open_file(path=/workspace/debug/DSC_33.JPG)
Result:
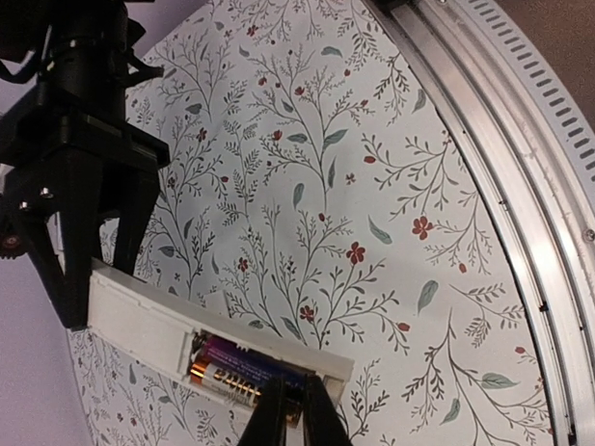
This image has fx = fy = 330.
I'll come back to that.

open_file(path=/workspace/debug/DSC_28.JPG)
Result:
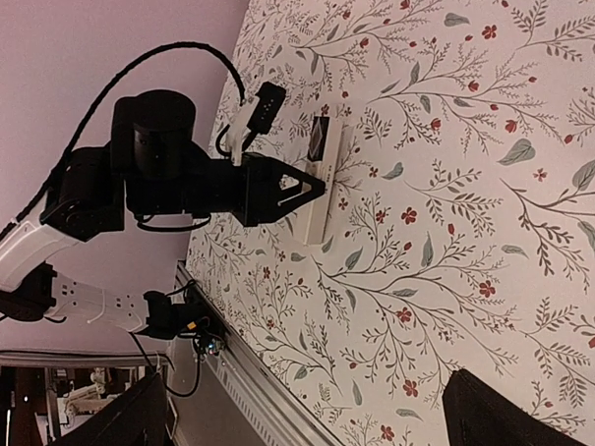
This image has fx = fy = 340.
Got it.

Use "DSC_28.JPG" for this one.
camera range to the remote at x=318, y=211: 16 in
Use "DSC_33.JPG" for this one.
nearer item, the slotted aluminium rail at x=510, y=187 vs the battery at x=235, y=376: the battery
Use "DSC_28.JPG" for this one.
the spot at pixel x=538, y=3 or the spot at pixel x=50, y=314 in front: the spot at pixel x=538, y=3
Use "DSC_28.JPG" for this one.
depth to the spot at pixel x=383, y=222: 13 in
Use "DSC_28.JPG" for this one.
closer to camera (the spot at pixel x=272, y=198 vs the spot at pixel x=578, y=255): the spot at pixel x=578, y=255
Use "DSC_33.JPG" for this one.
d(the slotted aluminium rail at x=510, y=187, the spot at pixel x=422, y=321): 5 in
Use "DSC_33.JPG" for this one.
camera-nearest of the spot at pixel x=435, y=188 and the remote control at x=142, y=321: the remote control at x=142, y=321
